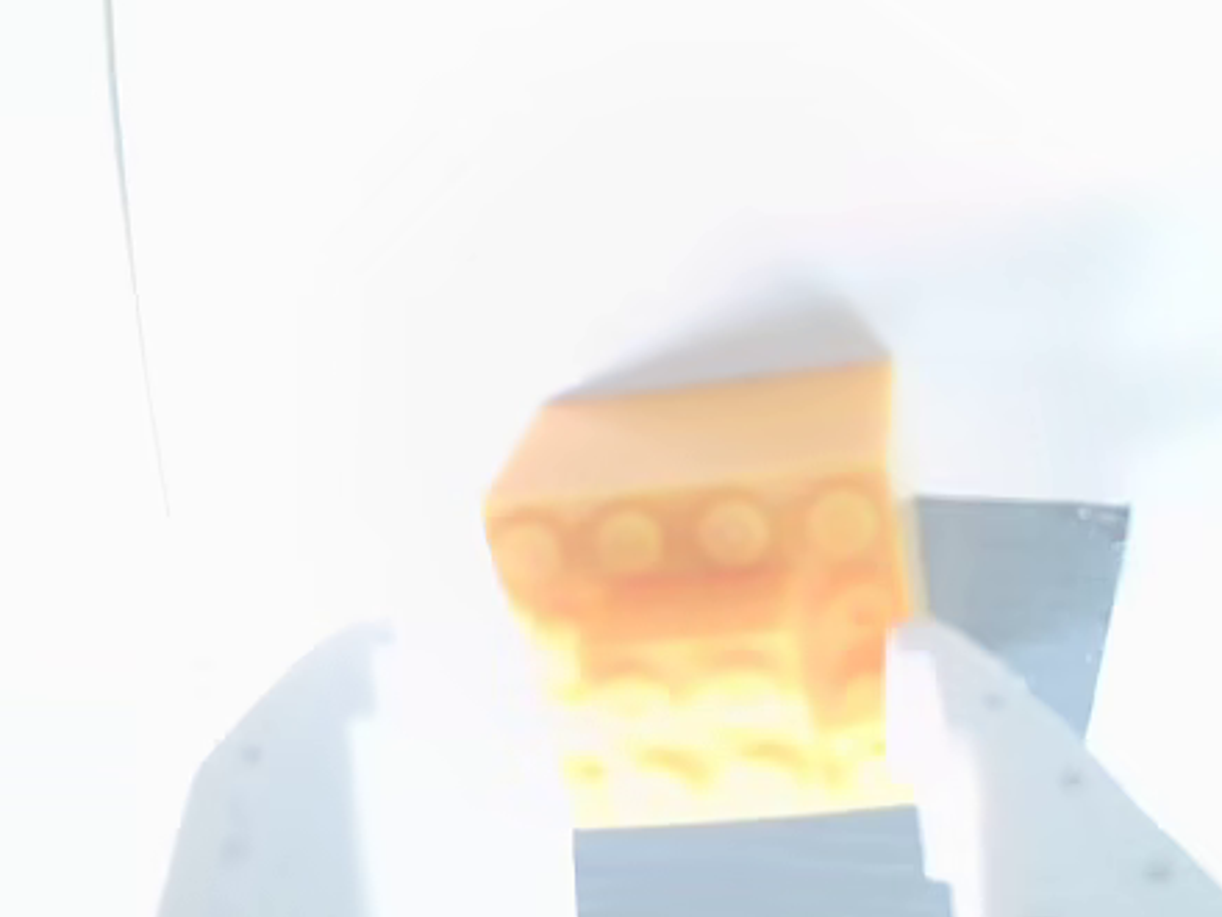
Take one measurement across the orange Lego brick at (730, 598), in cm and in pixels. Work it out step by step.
Real span ≈ 2.9 cm
Edge pixels: (520, 619), (910, 581)
Apparent span = √((910 - 520)² + (619 - 581)²) = 392 px
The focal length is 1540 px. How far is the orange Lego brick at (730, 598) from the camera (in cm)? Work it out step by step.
Depth = focal length × real span / apparent span = 1540 × 2.9 / 392 = 11.4 cm
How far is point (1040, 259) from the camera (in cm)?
12.6
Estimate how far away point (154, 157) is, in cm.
12.9
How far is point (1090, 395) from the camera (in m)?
0.129
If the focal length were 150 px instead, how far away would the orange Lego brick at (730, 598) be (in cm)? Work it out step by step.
Depth = focal length × real span / apparent span = 150 × 2.9 / 392 = 1.1 cm
